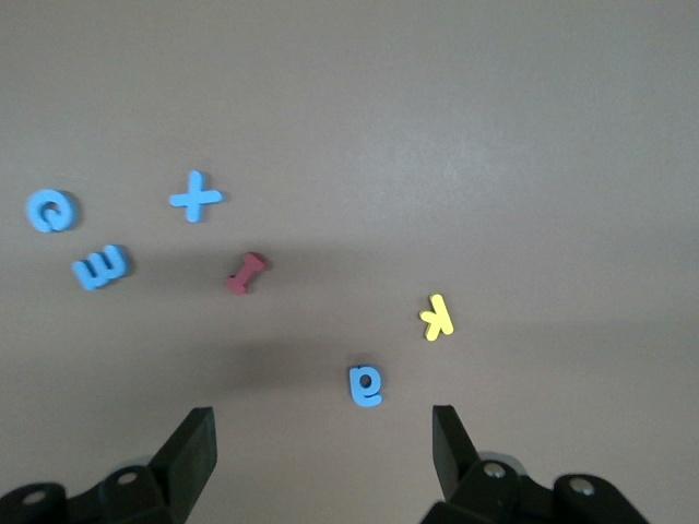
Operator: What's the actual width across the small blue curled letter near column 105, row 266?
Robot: That'd be about 2.3 centimeters.
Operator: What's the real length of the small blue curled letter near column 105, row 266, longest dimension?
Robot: 4.1 centimeters or so.
